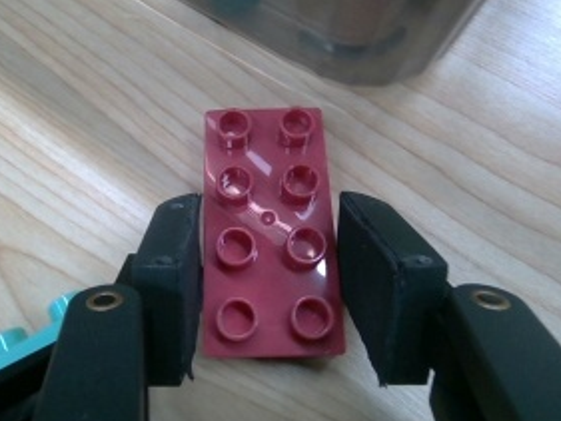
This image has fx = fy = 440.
1. how far away is pixel (460, 392) from the camera in this shot
(A) 51.2 cm
(B) 13.2 cm
(C) 6.7 cm
(D) 26.0 cm
C
2. Work out how far the dark red eight-stud brick at (262, 194) is from the camera's viewpoint.
(A) 5.6 cm
(B) 9.6 cm
(C) 16.4 cm
B
3. the camera and pixel (414, 324) less than 4 cm apart?
(A) No
(B) Yes
A
4. For this image, determine the depth of pixel (218, 320).
(A) 4.0 cm
(B) 2.0 cm
(C) 8.3 cm
(D) 16.9 cm
C
